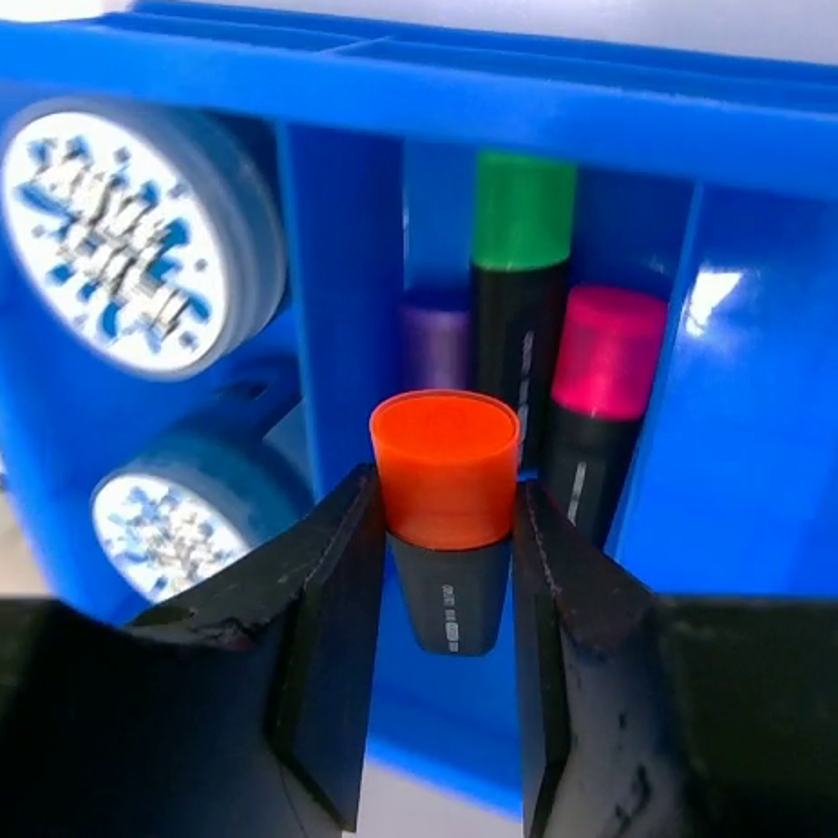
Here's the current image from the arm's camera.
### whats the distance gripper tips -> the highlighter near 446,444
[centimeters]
Distance is 2.3 cm.

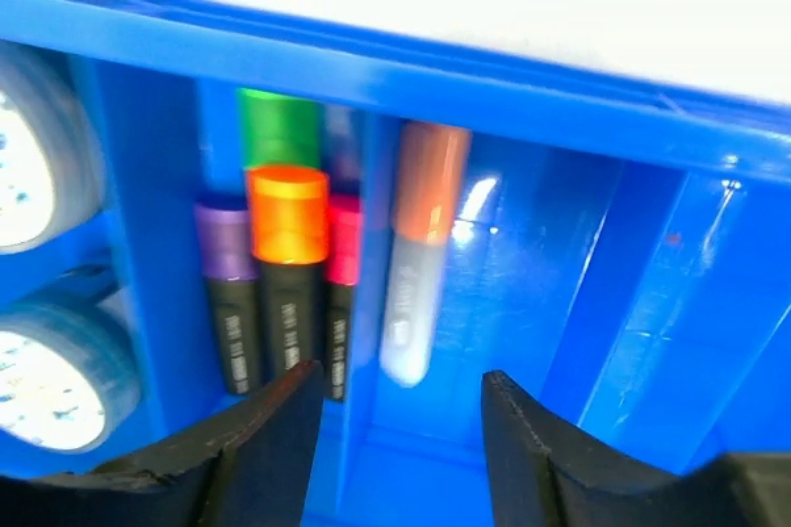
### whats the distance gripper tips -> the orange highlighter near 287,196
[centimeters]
Distance is 7.8 cm.

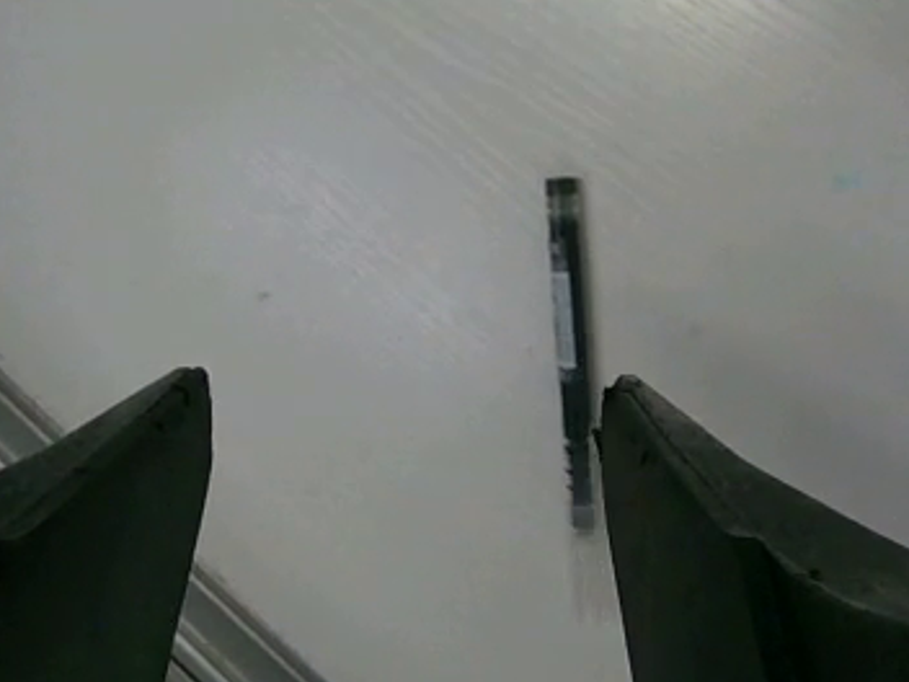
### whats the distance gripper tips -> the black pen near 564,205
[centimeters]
Distance is 16.6 cm.

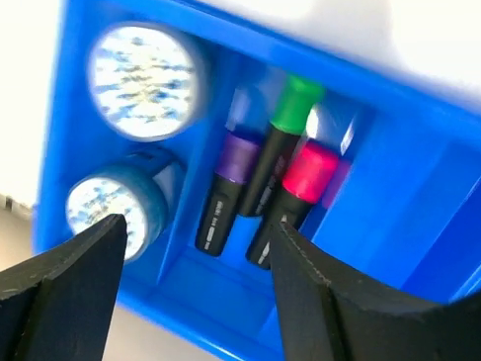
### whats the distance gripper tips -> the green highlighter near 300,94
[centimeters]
Distance is 12.6 cm.

